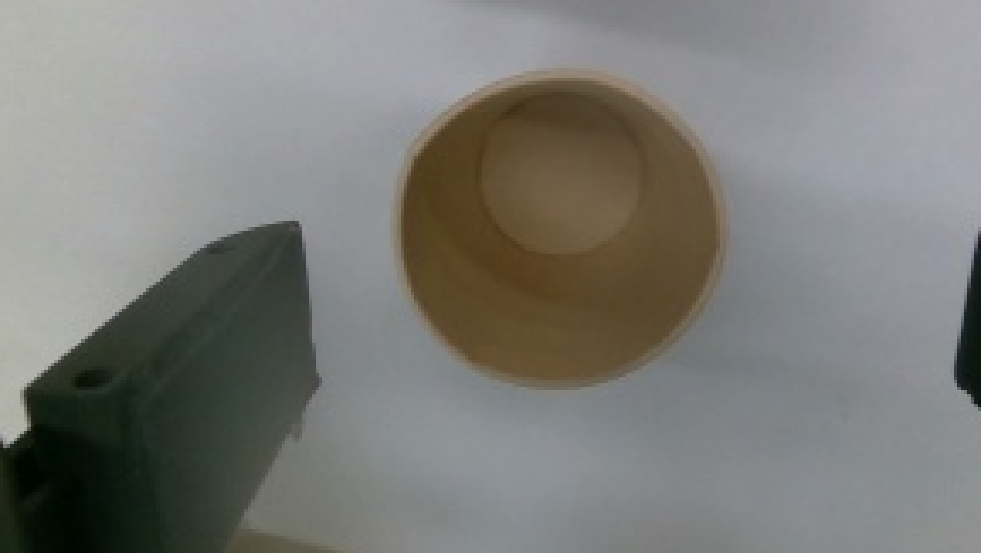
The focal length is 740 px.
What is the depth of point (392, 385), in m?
0.259
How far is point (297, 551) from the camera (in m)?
0.272
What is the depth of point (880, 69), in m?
0.236
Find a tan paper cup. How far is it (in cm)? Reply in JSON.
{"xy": [558, 198], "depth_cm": 24.2}
